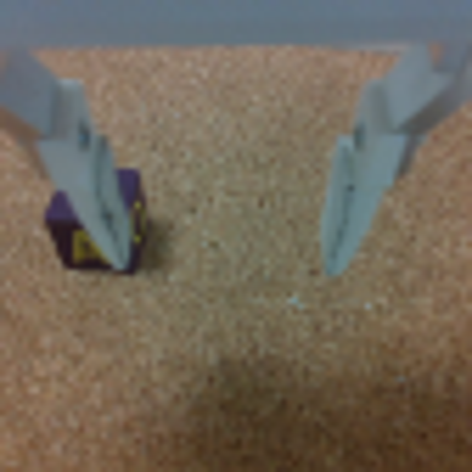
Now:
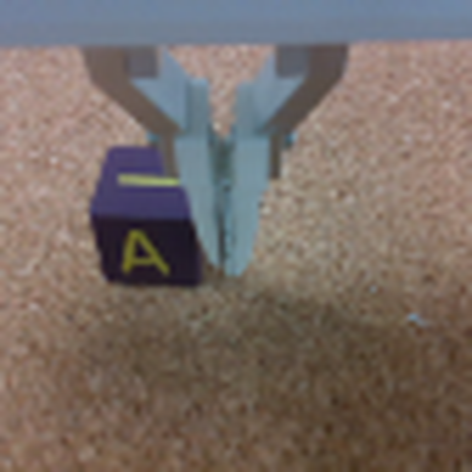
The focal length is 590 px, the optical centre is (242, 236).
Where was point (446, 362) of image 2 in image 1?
[311, 335]
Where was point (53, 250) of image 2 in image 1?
[28, 243]
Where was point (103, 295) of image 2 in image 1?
[61, 277]
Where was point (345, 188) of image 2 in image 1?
[265, 197]
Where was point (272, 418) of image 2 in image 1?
[171, 371]
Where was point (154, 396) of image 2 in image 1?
[87, 352]
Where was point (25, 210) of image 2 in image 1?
[10, 211]
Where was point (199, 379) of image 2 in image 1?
[122, 341]
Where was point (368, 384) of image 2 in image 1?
[247, 349]
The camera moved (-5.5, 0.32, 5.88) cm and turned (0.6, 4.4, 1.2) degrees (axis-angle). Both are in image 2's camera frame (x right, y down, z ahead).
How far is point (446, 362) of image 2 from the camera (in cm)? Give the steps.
Match in image 1: (311, 335)
Lens distortion: small
Corrected for the turn = (311, 335) rotated by (-0.6, -4.4, -1.2) degrees = (268, 340)
Disparity in x = 268 − 446 = -178 px
Pixels from centre = 268 − 242 = 26 px
Depth = (focal length × move right − pixels from centre × move ahead) / disparity = (590 × (-5.5) − 26 × 5.88) / (-178) = (-3245 − 152.88) / (-178) = -3397.88 / (-178) = 19.1 cm
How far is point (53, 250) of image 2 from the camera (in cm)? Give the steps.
Match in image 1: (28, 243)
Lens distortion: small
Corrected for the turn = (28, 243) rotated by (-0.6, -4.4, -1.2) degrees = (-25, 255)
Disparity in x = -25 − 53 = -78 px
Pixels from centre = -25 − 242 = -267 px
Depth = (focal length × move right − pixels from centre × move ahead) / disparity = (590 × (-5.5) − (-267) × 5.88) / (-78) = (-3245 − (-1569.96)) / (-78) = -1675.04 / (-78) = 21.5 cm
